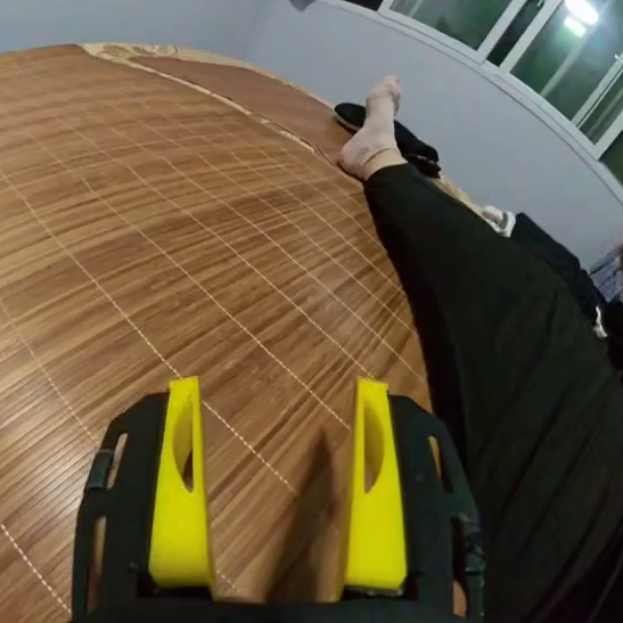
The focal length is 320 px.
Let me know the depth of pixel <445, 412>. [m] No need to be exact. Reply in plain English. Looks like 0.29 metres.
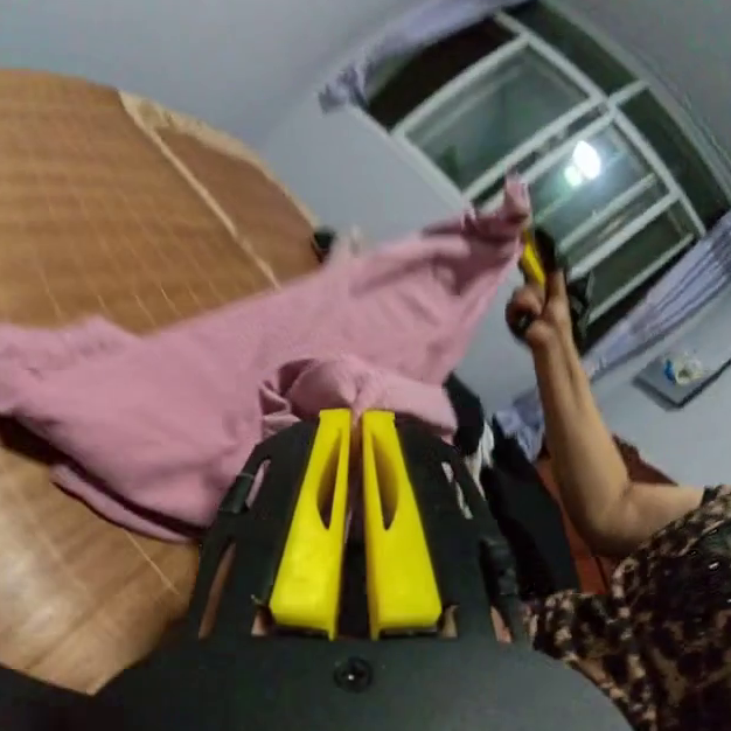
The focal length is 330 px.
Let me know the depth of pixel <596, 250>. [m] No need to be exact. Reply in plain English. Looks like 2.02 metres.
